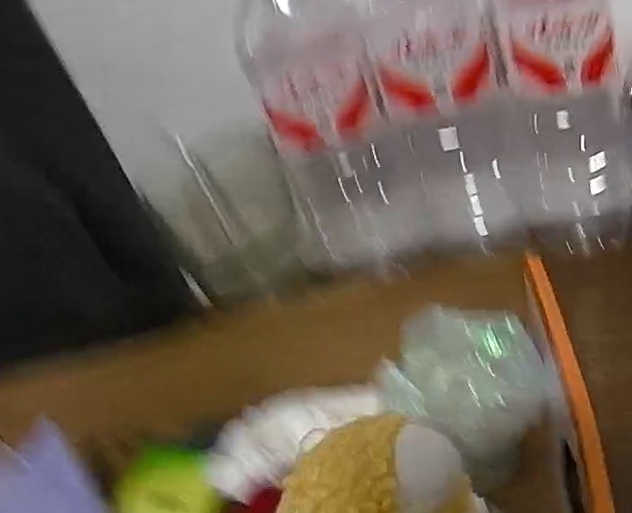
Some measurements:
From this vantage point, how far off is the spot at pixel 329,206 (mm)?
366 mm
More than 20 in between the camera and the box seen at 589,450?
no
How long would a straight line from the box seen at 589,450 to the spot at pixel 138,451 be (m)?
0.241 m
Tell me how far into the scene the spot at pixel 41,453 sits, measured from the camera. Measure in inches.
10.8 in
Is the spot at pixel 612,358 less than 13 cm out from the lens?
no
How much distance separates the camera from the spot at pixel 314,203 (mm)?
366 mm
